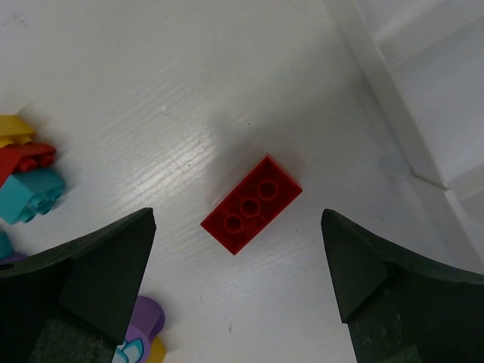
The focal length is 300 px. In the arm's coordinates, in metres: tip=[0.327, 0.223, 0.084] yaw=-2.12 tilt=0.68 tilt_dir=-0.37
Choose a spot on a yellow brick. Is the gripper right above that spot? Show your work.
Yellow brick: at (16, 131)
Going straight down, the gripper lands at: (249, 195)
Offset right in the picture ≈ -0.160 m
Offset up in the picture ≈ 0.041 m
Picture right, in the arm's axes = (cos(yaw), sin(yaw)) = (cos(-2.12), sin(-2.12)) = (-0.522, -0.853)
Picture up, in the arm's axes = (-sin(yaw), cos(yaw)) = (0.853, -0.522)
Move = offset right * picture right + offset up * picture up = -0.160 * (-0.522, -0.853) + 0.041 * (0.853, -0.522) = (0.118, 0.115) m
Target = tip + move = (0.327, 0.223) + (0.118, 0.115) = (0.445, 0.338) m
Distance to move = sqrt(0.118^2 + 0.115^2) = 0.165 m
Lined up (within 0.02 m)? 0.165 >= 0.02, so no
